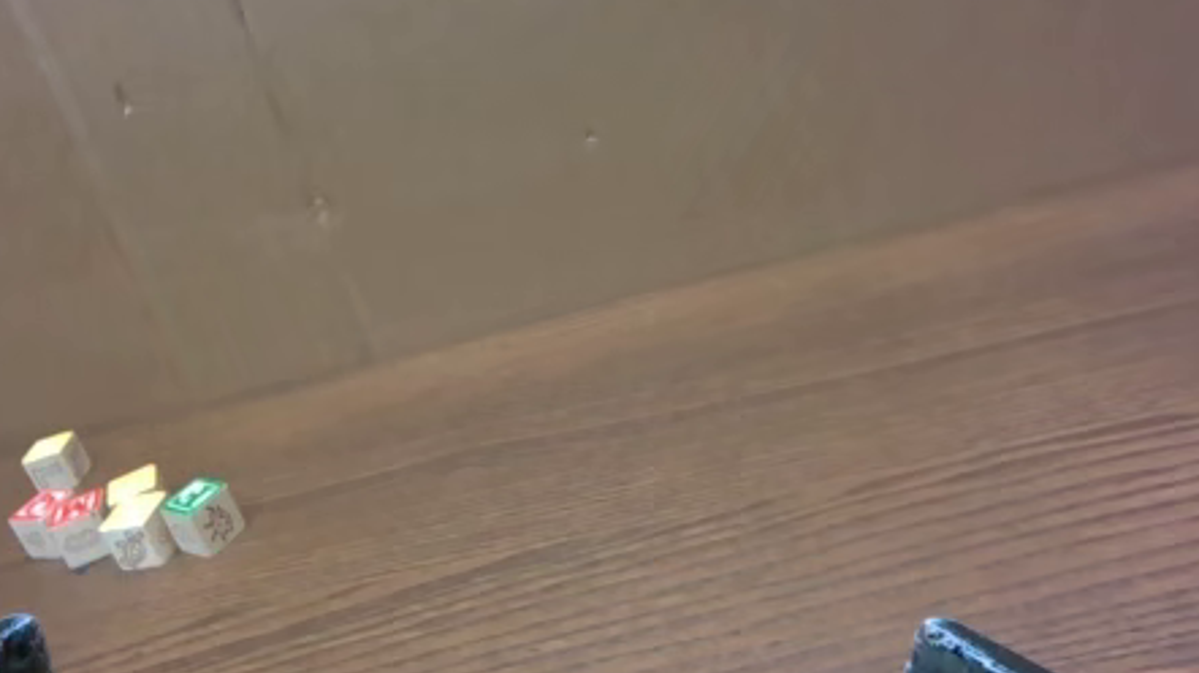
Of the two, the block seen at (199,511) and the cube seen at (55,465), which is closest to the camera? The block
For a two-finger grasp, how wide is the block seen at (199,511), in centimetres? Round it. 4 cm
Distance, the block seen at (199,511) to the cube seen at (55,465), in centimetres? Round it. 19 cm
